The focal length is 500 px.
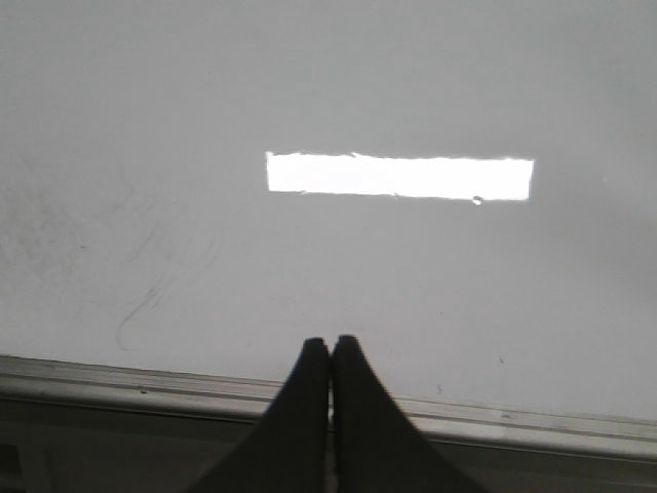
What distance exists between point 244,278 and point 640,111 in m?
0.272

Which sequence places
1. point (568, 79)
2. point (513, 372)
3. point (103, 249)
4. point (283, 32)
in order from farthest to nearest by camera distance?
point (283, 32) > point (568, 79) > point (103, 249) > point (513, 372)

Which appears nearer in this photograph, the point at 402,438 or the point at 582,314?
the point at 402,438

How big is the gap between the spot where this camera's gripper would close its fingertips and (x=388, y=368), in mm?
170

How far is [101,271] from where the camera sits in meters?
0.307

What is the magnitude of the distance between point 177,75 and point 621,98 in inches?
11.70

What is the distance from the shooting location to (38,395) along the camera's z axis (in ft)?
0.917

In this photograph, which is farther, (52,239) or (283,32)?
(283,32)

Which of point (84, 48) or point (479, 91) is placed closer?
point (479, 91)

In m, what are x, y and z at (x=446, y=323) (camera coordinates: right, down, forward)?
(0.064, 0.050, 0.285)

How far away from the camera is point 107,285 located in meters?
0.303

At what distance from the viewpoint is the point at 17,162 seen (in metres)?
0.335

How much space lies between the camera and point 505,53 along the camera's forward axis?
13.56 inches

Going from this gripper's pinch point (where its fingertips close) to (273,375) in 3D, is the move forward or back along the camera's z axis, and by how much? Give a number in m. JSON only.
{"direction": "forward", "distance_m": 0.164}

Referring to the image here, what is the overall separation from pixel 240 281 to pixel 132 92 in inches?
6.24

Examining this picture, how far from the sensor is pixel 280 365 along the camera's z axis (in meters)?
0.282

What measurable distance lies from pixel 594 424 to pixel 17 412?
32.5 cm

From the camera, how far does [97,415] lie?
287 mm

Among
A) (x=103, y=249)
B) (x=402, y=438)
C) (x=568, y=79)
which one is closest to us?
(x=402, y=438)

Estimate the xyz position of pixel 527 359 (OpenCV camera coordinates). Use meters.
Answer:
(0.106, 0.068, 0.276)

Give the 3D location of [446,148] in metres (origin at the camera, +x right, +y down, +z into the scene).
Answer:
(0.073, -0.056, 0.324)

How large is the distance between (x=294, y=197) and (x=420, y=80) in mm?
119

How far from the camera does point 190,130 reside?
0.337 meters

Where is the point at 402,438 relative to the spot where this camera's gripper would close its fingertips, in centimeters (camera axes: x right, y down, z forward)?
(1.0, -0.2, -4.2)

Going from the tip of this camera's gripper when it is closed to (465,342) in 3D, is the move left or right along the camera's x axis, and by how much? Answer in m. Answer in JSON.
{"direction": "right", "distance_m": 0.073}

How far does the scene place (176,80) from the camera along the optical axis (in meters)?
0.351

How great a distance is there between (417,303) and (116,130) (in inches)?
8.98
